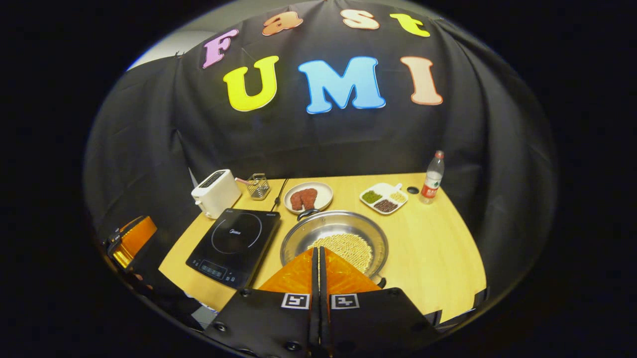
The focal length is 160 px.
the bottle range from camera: 0.458 m
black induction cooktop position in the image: 234,241
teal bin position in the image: not in the image
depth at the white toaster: 0.582 m
